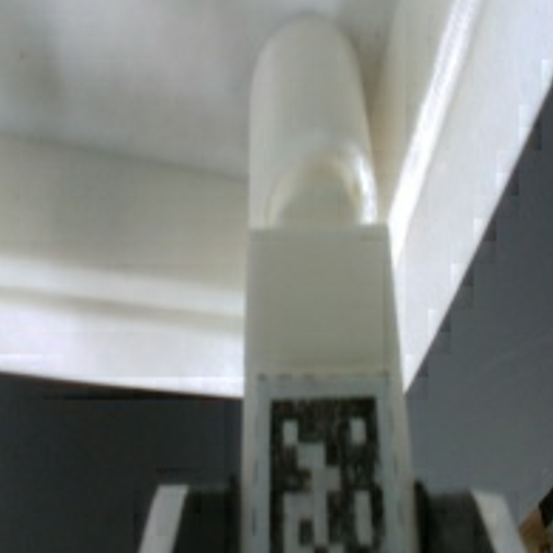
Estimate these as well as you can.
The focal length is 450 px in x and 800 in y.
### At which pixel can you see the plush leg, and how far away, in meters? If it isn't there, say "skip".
skip

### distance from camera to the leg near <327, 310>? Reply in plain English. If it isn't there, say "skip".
0.079 m or so.

